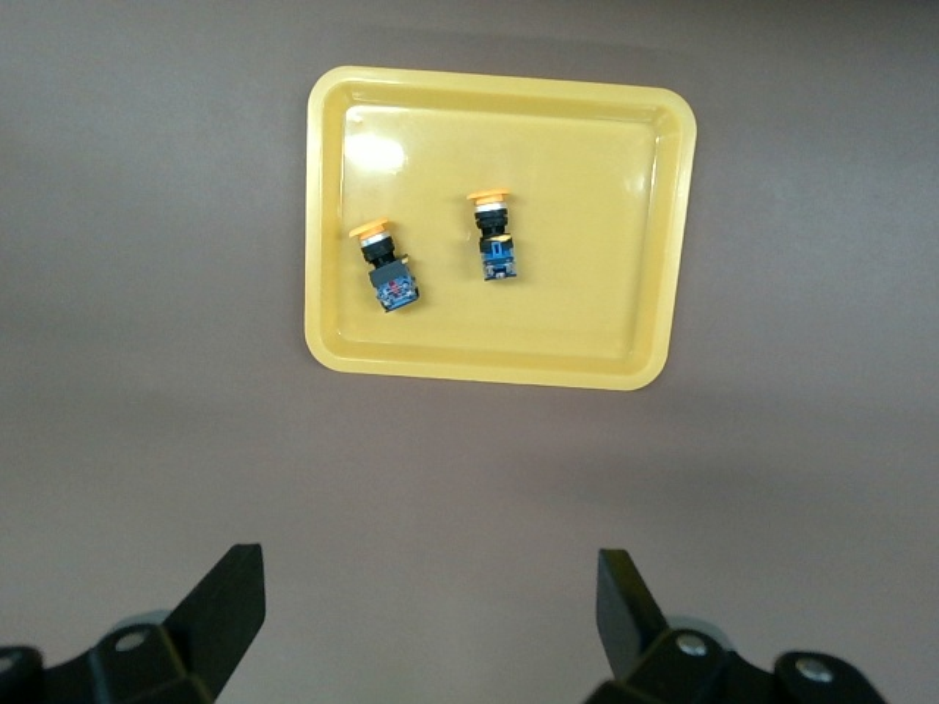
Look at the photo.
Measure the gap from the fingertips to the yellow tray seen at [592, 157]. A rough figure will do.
The gap is 17 in.
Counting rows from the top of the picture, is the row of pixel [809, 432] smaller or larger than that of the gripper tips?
The row number is smaller for pixel [809, 432].
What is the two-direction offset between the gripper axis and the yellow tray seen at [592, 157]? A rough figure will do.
The gripper should go 5 in to the right and 8 in up.
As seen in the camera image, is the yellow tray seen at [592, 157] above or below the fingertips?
The yellow tray seen at [592, 157] appears above the fingertips in the camera image.
